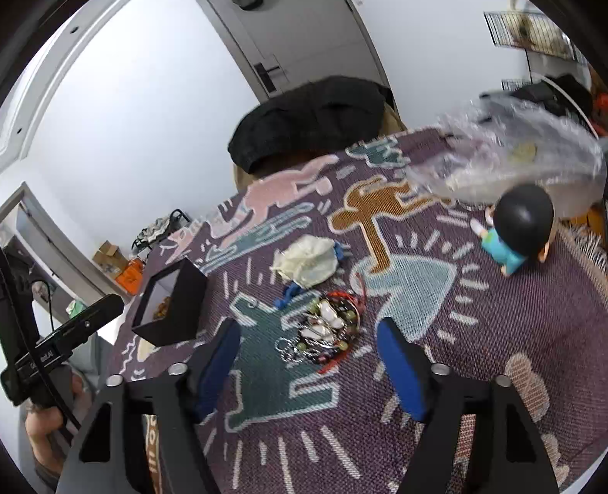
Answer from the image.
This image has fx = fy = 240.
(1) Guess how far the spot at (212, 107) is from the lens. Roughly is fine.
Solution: 54 in
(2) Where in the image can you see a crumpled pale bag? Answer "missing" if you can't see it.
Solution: (307, 259)
